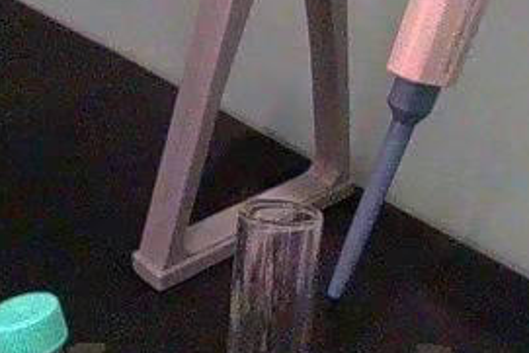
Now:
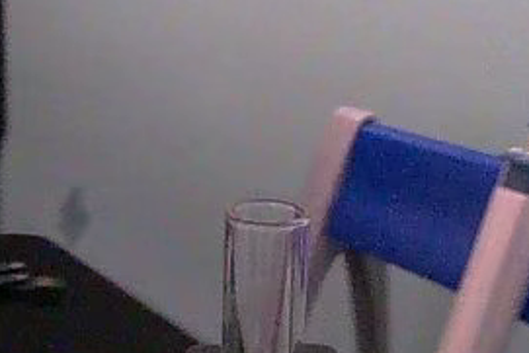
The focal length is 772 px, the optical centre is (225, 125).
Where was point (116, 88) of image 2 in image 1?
out of view
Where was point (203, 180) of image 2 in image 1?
out of view
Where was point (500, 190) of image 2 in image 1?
out of view
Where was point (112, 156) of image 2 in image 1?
out of view
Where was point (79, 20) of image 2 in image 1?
out of view
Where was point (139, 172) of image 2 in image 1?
out of view
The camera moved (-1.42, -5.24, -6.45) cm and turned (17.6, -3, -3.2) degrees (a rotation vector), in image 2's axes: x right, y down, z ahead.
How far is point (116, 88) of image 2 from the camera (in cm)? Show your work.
In image 1: out of view, so can't triangulate
Depth by eye: about 82.4 cm
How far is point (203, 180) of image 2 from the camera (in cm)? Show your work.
In image 1: out of view, so can't triangulate
Depth by eye: about 71.8 cm
